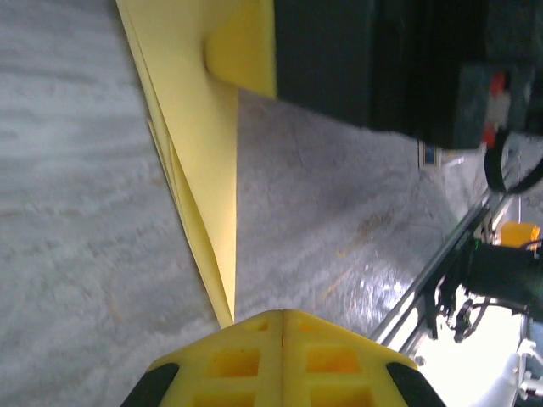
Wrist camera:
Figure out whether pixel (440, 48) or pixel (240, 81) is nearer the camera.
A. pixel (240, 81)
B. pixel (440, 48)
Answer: B. pixel (440, 48)
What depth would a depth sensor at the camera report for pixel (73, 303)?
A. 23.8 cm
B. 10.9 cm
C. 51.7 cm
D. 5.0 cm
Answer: B. 10.9 cm
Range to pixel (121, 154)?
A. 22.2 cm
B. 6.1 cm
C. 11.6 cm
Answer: C. 11.6 cm
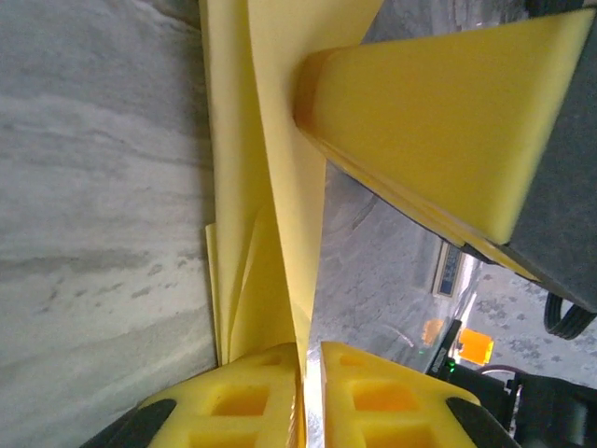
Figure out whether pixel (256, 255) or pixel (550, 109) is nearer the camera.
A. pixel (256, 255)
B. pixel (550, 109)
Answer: B. pixel (550, 109)
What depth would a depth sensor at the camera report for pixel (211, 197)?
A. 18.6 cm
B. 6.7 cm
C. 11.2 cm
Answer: B. 6.7 cm
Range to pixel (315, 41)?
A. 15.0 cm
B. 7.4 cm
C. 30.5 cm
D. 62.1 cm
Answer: B. 7.4 cm
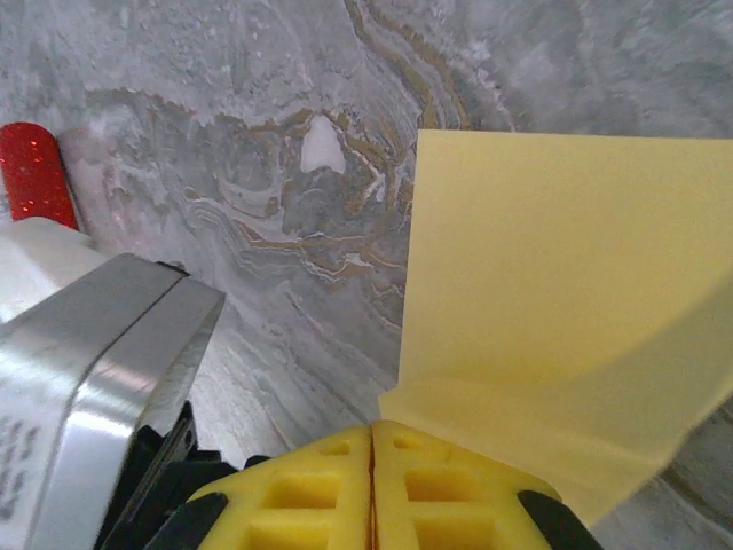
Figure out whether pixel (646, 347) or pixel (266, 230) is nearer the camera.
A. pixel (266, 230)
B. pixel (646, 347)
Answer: B. pixel (646, 347)
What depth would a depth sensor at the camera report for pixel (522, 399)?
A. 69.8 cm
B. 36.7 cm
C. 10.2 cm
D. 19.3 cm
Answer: C. 10.2 cm
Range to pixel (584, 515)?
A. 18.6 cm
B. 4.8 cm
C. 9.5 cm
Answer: C. 9.5 cm
